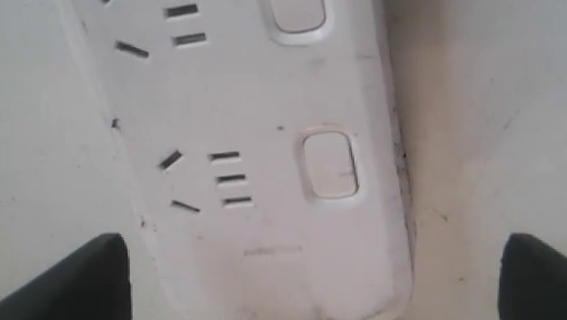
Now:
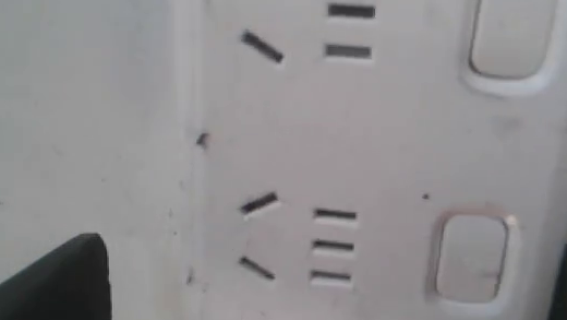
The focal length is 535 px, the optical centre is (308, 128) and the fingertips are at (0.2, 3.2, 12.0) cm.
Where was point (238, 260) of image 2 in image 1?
[170, 203]
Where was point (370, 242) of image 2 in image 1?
[256, 170]
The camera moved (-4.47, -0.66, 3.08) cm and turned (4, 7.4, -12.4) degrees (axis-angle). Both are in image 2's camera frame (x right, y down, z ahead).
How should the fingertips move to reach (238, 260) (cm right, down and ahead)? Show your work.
In image 1: (170, 203)
Lens distortion: small
Corrected for the turn = (170, 203) rotated by (-4, -7.4, 12.4) degrees = (74, 204)
Shift in x = 74 - 238 = -164 px
Pixels from centre = 74 - 308 = -234 px
Depth = (focal length * move right - pixels from centre * move ahead) / shift = (535 * (-4.47) - (-234) * 3.08) / (-164) = (-2391.45 - (-720.72)) / (-164) = -1670.73 / (-164) = 10.2 cm
Right of the camera = (x - centre x) * depth / focal length = (238 - 308) * 10.2 / 535 = -1.3 cm
Down from the camera = (y - centre y) * depth / focal length = (260 - 128) * 10.2 / 535 = 2.5 cm
From the fingertips = (right, down, depth) - fingertips = (-1.3, 2.5, 10.2) - (0.2, 3.2, 12.0) = (-1.5, -0.7, -1.8) cm
Between the fingers? maybe
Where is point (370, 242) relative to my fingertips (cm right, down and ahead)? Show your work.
In image 1: (256, 170)
Lens distortion: small
Corrected for the turn = (256, 170) rotated by (-4, -7.4, 12.4) degrees = (173, 189)
Shift in x = 173 - 370 = -197 px
Pixels from centre = 173 - 308 = -135 px
Depth = (focal length * move right - pixels from centre * move ahead) / shift = (535 * (-4.47) - (-135) * 3.08) / (-197) = (-2391.45 - (-415.8)) / (-197) = -1975.65 / (-197) = 10.0 cm
Right of the camera = (x - centre x) * depth / focal length = (370 - 308) * 10.0 / 535 = 1.2 cm
Down from the camera = (y - centre y) * depth / focal length = (242 - 128) * 10.0 / 535 = 2.1 cm
From the fingertips = (right, down, depth) - fingertips = (1.2, 2.1, 10.0) - (0.2, 3.2, 12.0) = (1.0, -1.1, -2.0) cm
Between the fingers? maybe
